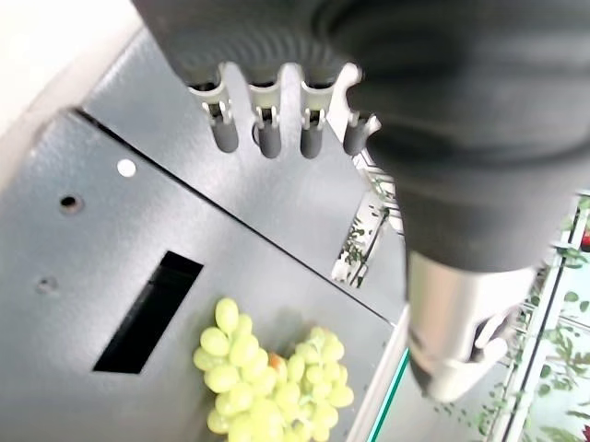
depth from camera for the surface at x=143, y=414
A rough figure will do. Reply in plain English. It's about 23 centimetres away.
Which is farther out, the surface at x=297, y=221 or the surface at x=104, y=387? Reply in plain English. The farther one is the surface at x=297, y=221.
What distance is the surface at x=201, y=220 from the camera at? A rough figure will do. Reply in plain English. Estimated at 23 centimetres.
